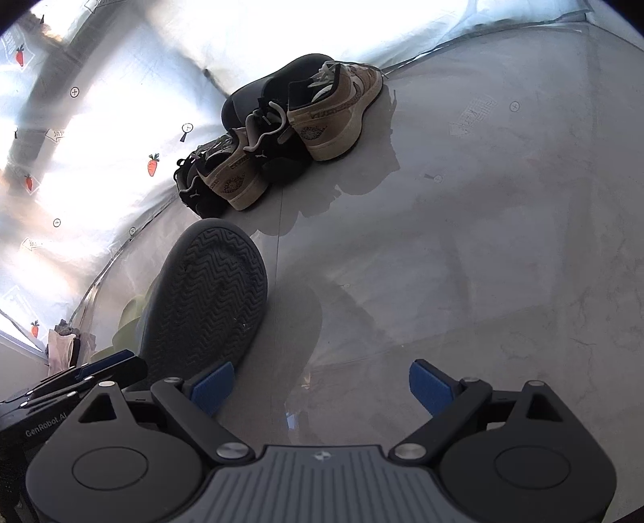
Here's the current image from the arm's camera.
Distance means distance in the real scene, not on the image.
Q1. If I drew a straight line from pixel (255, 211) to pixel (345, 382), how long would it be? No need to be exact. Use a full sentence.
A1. The vector from pixel (255, 211) to pixel (345, 382) has a length of 30 cm.

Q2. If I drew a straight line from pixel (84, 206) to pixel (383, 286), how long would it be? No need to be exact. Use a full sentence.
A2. The vector from pixel (84, 206) to pixel (383, 286) has a length of 98 cm.

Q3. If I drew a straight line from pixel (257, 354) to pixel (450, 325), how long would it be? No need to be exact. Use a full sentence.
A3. The vector from pixel (257, 354) to pixel (450, 325) has a length of 19 cm.

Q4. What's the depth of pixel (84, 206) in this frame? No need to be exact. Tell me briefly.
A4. Looking through the camera, pixel (84, 206) is about 72 cm away.

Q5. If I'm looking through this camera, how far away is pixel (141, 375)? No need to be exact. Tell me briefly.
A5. In camera coordinates, pixel (141, 375) has a depth of 19 cm.

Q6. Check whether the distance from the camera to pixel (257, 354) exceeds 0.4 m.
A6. no

